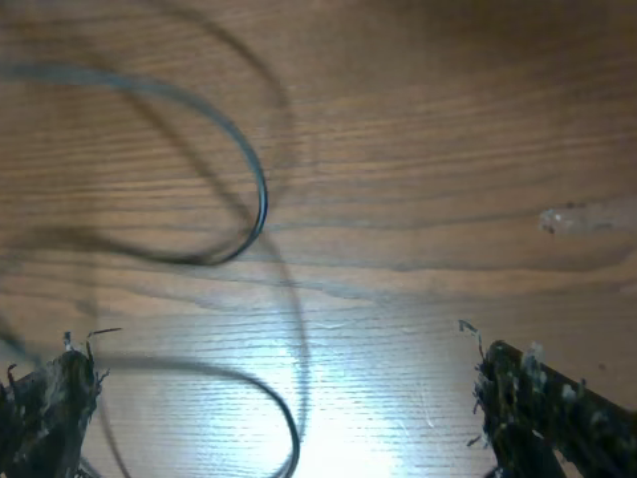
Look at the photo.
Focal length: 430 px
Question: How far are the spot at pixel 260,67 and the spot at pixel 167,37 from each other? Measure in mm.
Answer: Approximately 64 mm.

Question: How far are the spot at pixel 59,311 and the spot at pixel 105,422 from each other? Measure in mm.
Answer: Approximately 89 mm.

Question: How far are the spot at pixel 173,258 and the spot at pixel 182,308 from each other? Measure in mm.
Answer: Approximately 35 mm.

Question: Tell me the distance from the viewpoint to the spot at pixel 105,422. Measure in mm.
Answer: Approximately 303 mm.

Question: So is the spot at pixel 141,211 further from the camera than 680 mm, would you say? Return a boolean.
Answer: False

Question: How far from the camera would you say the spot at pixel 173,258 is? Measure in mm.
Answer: Approximately 283 mm.

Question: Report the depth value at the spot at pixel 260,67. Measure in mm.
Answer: Approximately 263 mm.

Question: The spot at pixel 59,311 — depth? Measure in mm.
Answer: Approximately 294 mm.

